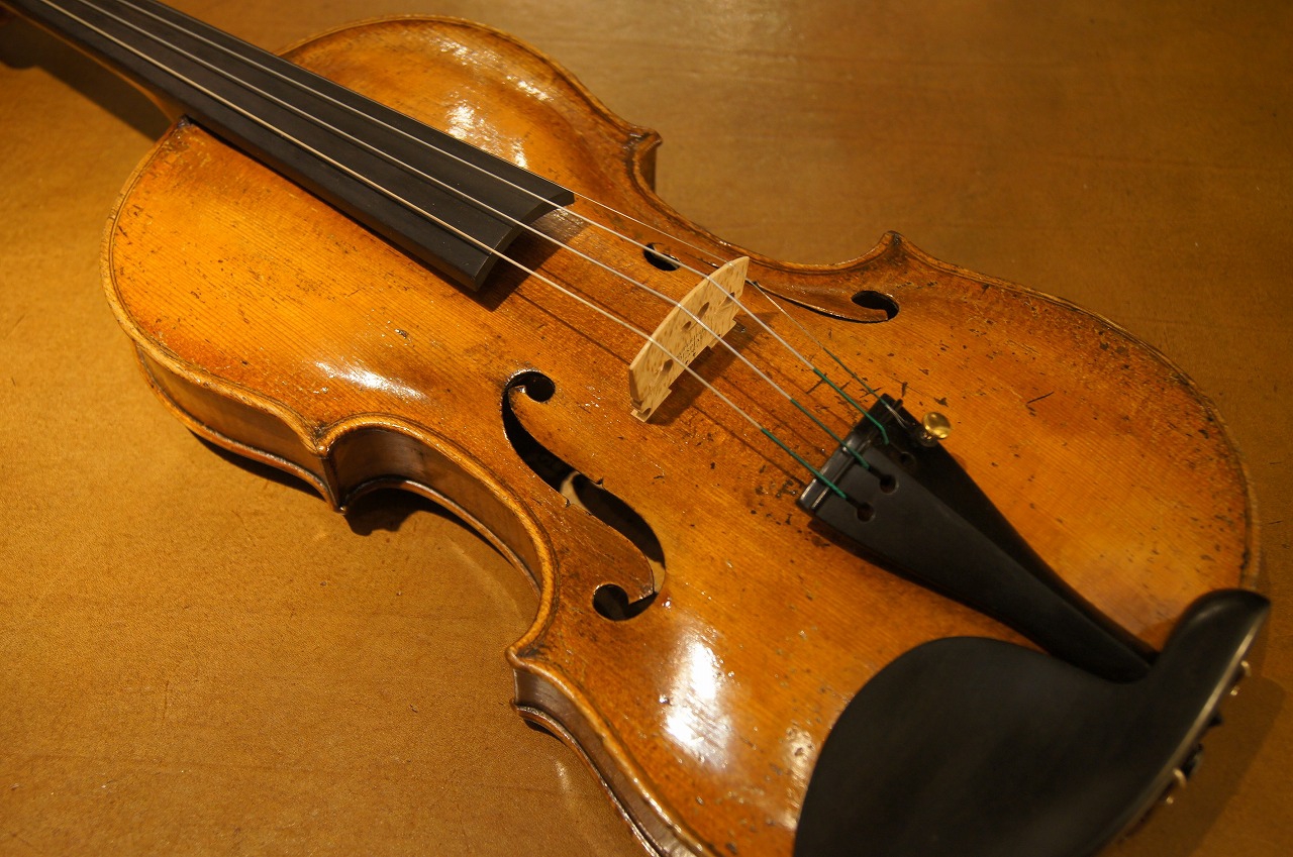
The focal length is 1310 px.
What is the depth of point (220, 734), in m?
0.313
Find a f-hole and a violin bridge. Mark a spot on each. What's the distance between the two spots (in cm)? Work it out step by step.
F-hole: at (581, 497), depth: about 31.5 cm
Violin bridge: at (686, 335), depth: about 28.9 cm
Gap in the image plane: about 4.4 cm
Depth gap = 31.5 - 28.9 = 2.6 cm
Distance = sqrt(gap in the image plane^2 + depth gap^2) = sqrt(4.4^2 + 2.6^2) = 5.1 cm
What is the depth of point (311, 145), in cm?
32.5
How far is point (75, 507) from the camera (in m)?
0.346
